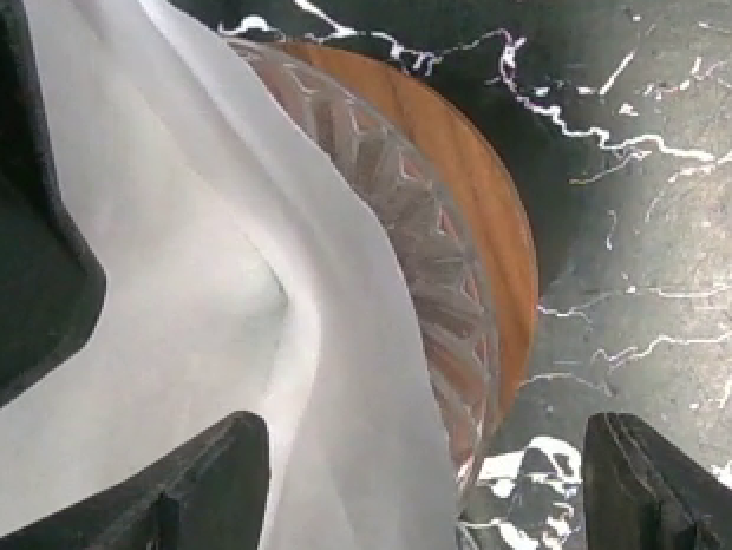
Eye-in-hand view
Prompt: depth of the point at column 551, row 67
Give it in cm. Write numbers in words.
Response: Thirty-one centimetres.

Prompt: Identify whichever of the point at column 116, row 199 and the point at column 317, row 8 lies farther from the camera.
Response: The point at column 317, row 8.

Prompt: closer to camera: the point at column 716, row 185 or the point at column 183, row 487?
Response: The point at column 183, row 487.

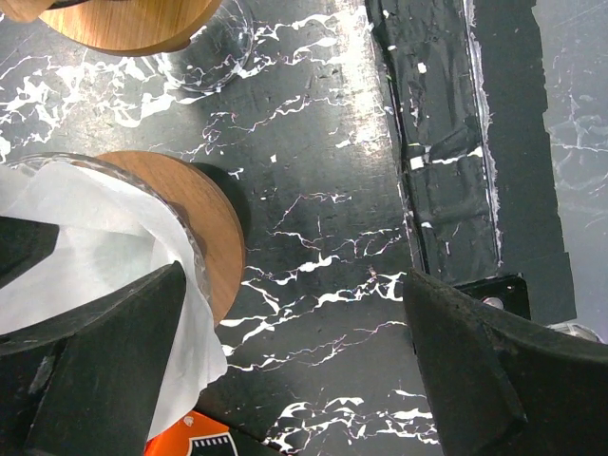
Prompt: depth of the point at column 288, row 398
Give it in cm. Write numbers in words.
Response: Thirty-five centimetres.

Prompt: Identify whichever of the point at column 91, row 310 and the point at column 515, row 439 lies farther from the camera.
Response: The point at column 91, row 310.

